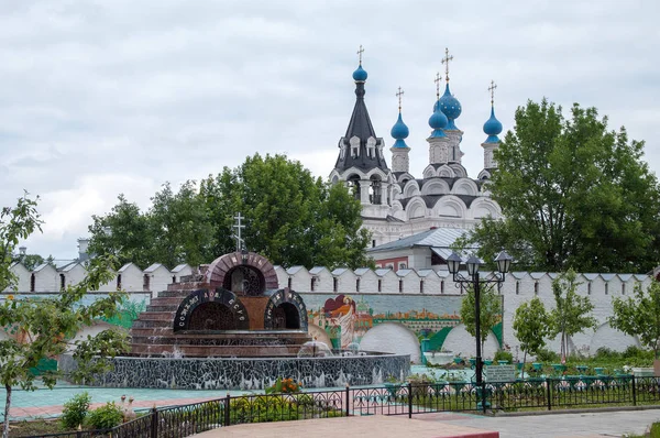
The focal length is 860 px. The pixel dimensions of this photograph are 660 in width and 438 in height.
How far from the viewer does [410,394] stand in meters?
12.5

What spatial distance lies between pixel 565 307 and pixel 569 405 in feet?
34.8

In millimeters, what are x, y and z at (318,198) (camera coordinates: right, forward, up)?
(-550, 40969, 969)

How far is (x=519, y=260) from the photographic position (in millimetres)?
33594

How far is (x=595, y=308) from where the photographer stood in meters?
28.6

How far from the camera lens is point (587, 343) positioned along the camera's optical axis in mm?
28656

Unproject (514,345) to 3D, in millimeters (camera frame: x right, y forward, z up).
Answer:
(5825, 27188, -3982)

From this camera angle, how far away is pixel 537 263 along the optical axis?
33219 millimetres

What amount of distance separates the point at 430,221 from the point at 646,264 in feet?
112

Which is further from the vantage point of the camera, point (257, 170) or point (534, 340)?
point (257, 170)

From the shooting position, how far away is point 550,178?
32.4m

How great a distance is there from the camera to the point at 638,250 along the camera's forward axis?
32.0 m

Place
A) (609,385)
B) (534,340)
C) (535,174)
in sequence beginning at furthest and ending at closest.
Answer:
(535,174)
(534,340)
(609,385)

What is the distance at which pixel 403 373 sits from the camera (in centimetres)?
1891

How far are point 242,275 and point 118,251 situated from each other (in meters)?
10.2

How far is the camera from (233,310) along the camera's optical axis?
1947cm

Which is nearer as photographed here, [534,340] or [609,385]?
[609,385]

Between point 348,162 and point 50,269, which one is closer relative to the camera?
point 50,269

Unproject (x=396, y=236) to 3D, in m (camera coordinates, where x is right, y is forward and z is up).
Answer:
(5.29, 68.38, -1.36)

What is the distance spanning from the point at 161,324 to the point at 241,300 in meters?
1.92

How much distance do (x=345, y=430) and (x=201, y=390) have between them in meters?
6.85

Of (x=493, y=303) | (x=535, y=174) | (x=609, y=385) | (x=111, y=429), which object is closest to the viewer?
(x=111, y=429)

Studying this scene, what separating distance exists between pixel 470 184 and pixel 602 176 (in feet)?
124
